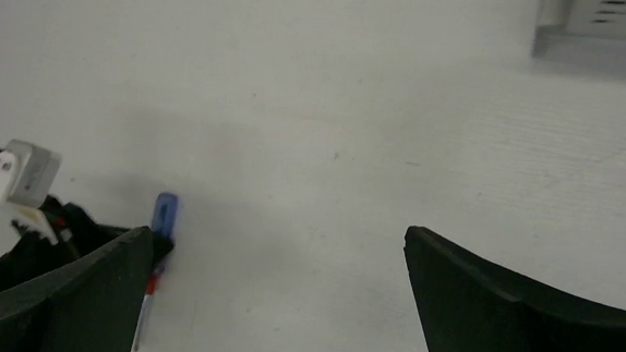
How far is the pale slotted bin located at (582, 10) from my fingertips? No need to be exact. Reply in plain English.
roughly 21 centimeters
